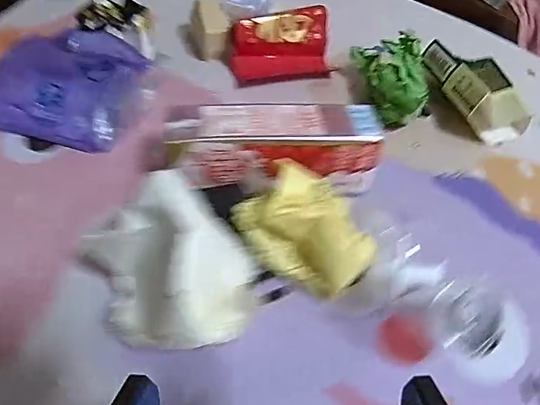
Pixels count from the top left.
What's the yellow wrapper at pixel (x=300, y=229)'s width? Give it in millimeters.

75 millimeters

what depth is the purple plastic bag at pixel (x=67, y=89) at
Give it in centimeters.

33.4 centimeters

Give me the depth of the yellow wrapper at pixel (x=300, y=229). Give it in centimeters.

28.8 centimeters

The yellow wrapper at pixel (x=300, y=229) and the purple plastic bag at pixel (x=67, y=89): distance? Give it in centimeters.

22.0 centimeters

